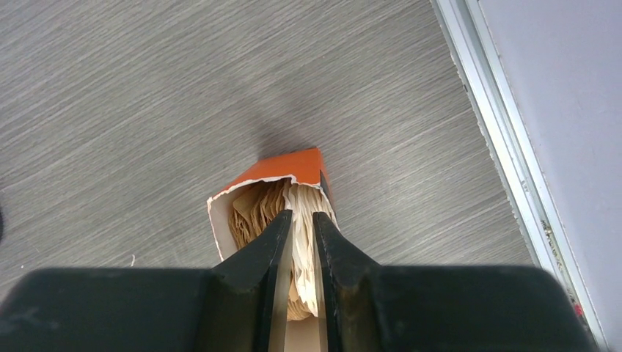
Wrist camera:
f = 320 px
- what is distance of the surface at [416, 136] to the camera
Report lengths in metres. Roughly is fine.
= 0.27
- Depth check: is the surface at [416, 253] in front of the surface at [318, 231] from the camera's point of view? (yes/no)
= No.
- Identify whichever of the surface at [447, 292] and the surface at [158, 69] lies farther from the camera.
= surface at [158, 69]
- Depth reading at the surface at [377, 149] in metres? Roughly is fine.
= 0.27
